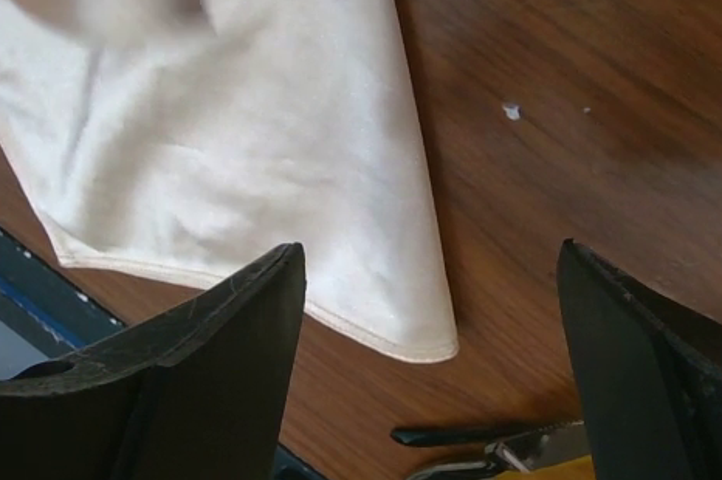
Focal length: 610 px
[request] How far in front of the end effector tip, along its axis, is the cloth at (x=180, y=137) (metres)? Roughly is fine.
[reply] 0.08
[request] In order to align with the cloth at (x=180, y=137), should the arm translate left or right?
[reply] left
